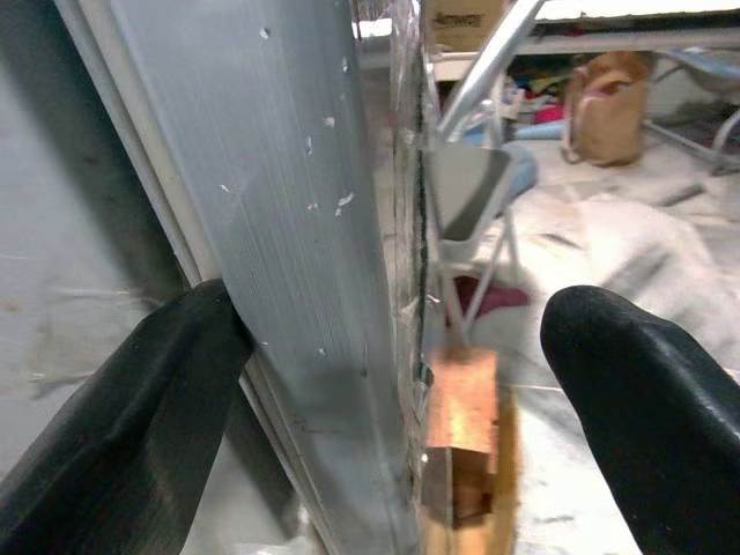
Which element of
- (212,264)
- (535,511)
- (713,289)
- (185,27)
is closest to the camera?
(185,27)

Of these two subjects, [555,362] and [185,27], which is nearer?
[185,27]

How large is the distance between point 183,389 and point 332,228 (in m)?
0.034

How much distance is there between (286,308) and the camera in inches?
3.48

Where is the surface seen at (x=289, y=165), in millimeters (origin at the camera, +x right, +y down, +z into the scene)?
(-13, -17, 71)

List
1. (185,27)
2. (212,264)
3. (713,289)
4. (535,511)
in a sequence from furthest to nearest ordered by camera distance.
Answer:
(713,289) → (535,511) → (212,264) → (185,27)

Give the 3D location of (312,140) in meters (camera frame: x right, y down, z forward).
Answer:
(-0.009, -0.020, 0.070)

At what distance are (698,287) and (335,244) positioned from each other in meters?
1.259

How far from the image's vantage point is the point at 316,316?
97 mm

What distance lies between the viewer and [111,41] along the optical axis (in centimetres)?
7.1

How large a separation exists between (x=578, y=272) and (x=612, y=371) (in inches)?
45.78

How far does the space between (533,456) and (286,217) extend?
949 mm

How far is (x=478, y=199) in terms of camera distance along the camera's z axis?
35.48 inches

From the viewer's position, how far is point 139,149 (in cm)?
8.5

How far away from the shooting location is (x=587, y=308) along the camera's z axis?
91mm

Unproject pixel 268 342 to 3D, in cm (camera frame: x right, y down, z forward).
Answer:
(-2.1, 1.3, 9.5)

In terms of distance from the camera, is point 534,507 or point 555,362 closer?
point 555,362

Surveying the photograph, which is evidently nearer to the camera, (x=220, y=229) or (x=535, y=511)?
(x=220, y=229)

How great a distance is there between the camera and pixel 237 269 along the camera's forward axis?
0.083 metres

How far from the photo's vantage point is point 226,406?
0.280 feet

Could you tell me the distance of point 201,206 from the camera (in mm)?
77

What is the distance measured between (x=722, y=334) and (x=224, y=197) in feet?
3.970

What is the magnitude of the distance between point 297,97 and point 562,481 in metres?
0.966
